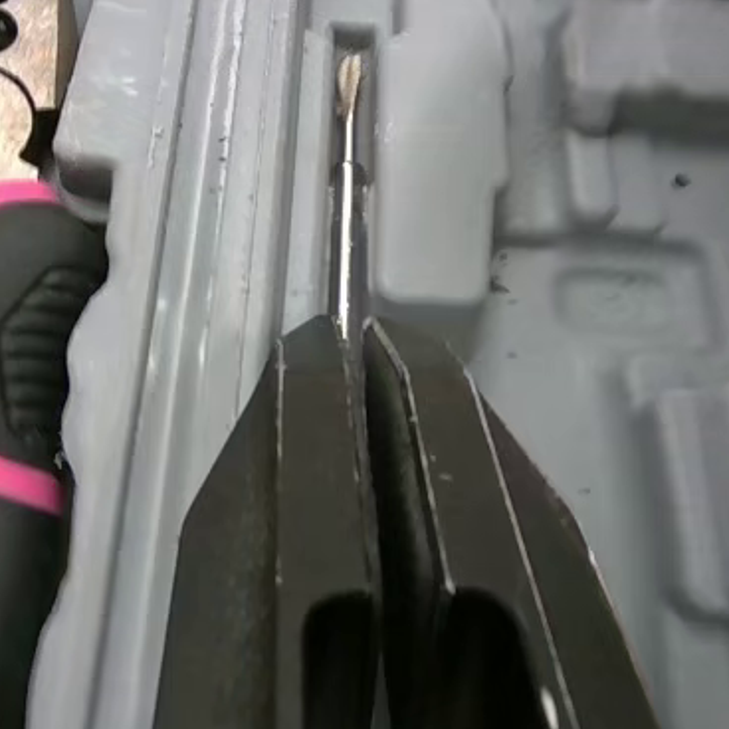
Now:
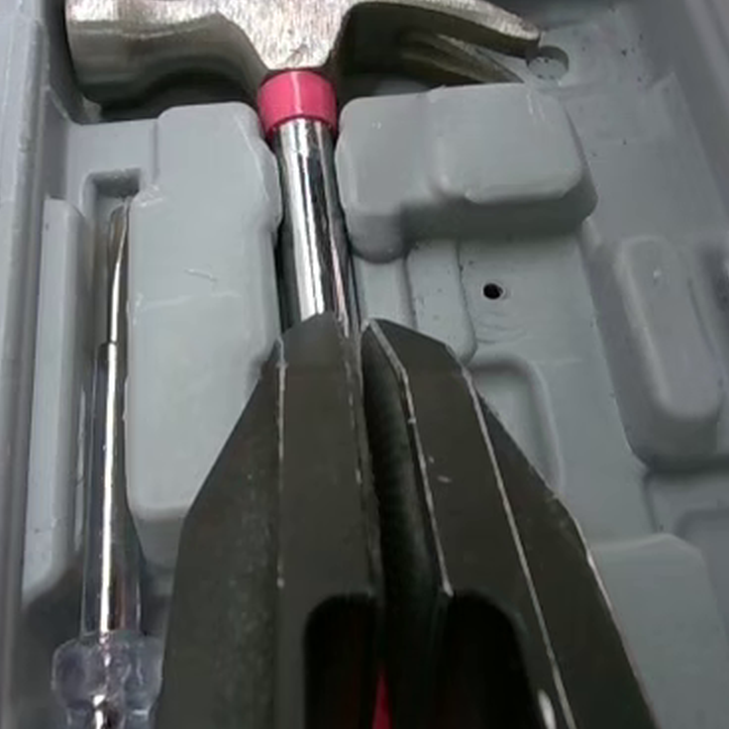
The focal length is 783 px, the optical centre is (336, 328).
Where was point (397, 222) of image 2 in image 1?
[614, 102]
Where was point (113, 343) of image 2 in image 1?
[349, 163]
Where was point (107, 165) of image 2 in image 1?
[348, 16]
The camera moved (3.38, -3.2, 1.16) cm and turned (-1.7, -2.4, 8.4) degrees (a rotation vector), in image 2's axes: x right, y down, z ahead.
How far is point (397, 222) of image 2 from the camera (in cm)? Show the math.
Match in image 1: (614, 102)
Lens distortion: small
Without the rotation = (614, 102) rotated by (1.7, 2.4, -8.4) degrees = (615, 31)
Disparity in x = 615 - 397 = 218 px
Pixels from centre = 615 - 336 = 279 px
Depth = (focal length * move right - pixels from centre * move ahead) / disparity = (783 * 3.38 - 279 * 1.16) / 218 = (2646.54 - 323.64) / 218 = 2322.9 / 218 = 10.7 cm
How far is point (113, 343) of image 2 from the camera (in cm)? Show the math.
Match in image 1: (349, 163)
Lens distortion: small
Without the rotation = (349, 163) rotated by (1.7, 2.4, -8.4) degrees = (356, 136)
Disparity in x = 356 - 113 = 243 px
Pixels from centre = 356 - 336 = 20 px
Depth = (focal length * move right - pixels from centre * move ahead) / disparity = (783 * 3.38 - 20 * 1.16) / 243 = (2646.54 - 23.2) / 243 = 2623.34 / 243 = 10.8 cm
